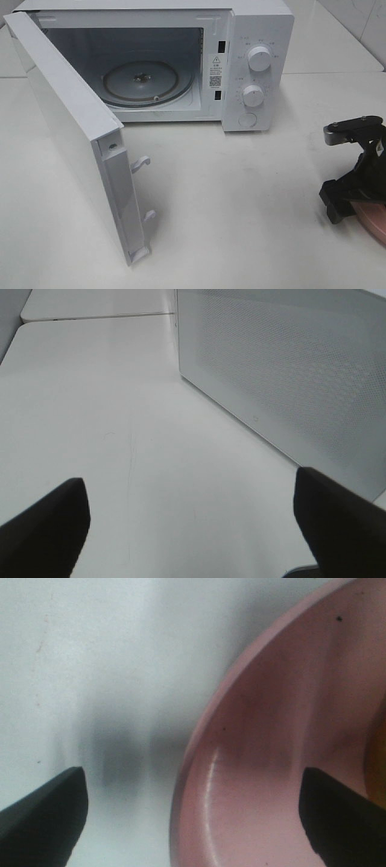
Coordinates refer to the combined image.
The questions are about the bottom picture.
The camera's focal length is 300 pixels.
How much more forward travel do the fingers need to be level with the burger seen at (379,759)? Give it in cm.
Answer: The burger seen at (379,759): 0.6 cm.
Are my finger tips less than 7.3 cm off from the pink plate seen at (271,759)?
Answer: Yes.
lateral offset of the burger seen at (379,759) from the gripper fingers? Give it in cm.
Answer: Should be 7.6 cm right.
